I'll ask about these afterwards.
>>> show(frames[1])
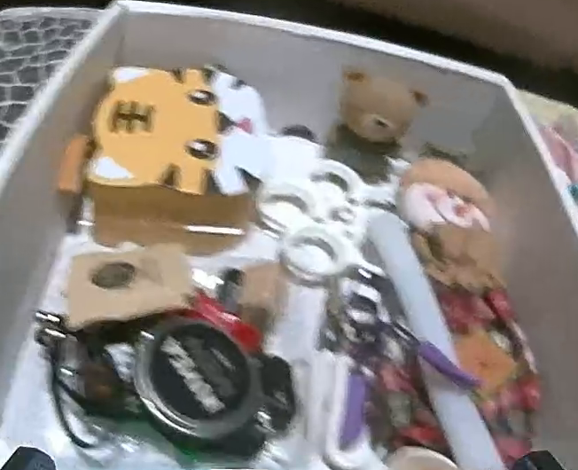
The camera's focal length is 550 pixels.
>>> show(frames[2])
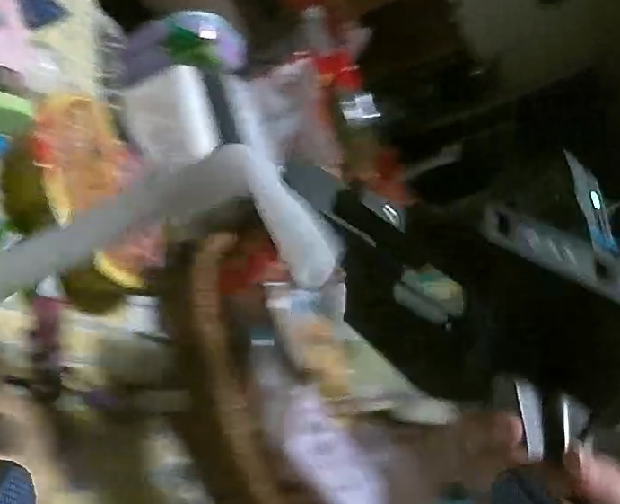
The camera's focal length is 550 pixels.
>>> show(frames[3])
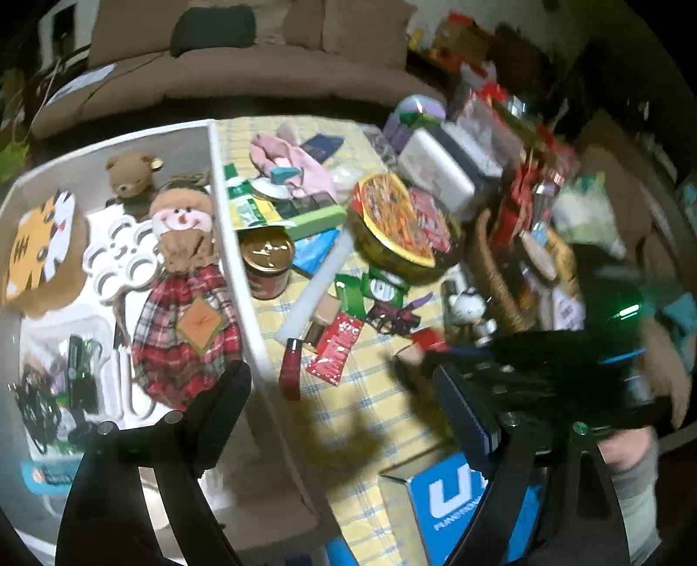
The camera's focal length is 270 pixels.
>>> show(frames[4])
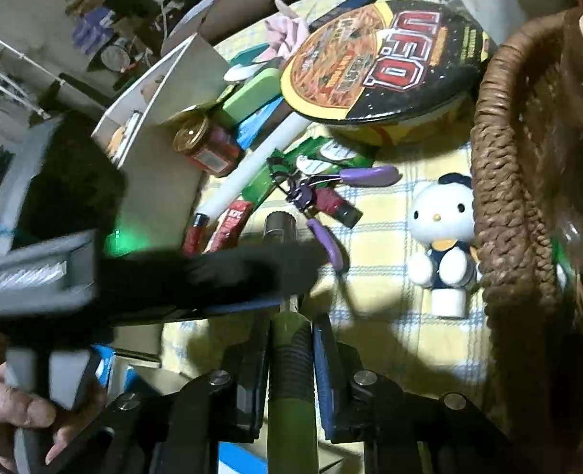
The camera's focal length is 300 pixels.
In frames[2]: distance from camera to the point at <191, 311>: 16.9 in
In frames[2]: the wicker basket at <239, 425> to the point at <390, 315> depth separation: 6.7 in
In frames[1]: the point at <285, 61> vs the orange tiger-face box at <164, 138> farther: the point at <285, 61>
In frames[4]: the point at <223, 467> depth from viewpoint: 4.6 in
